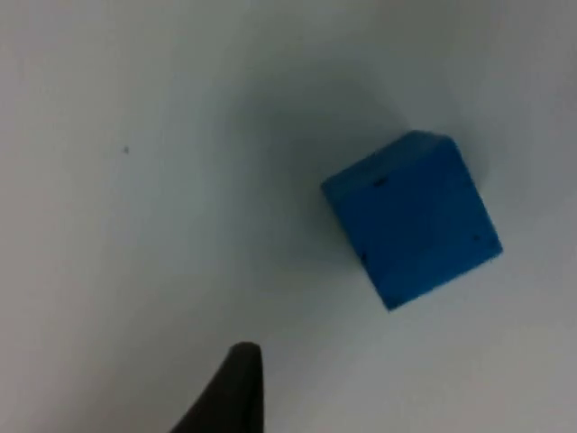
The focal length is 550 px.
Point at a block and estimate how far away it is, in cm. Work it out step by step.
Location: (410, 216)
Endpoints: (353, 246), (473, 183)
Apparent span = √((473 - 353)² + (246 - 183)²) = 136 px
True span ≈ 4.9 cm
Distance from the camera = focal length × true span / apparent span = 550 × 4.9 / 136 = 19.8 cm
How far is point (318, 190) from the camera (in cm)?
25.1
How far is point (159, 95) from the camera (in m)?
0.24
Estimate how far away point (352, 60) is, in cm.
23.9
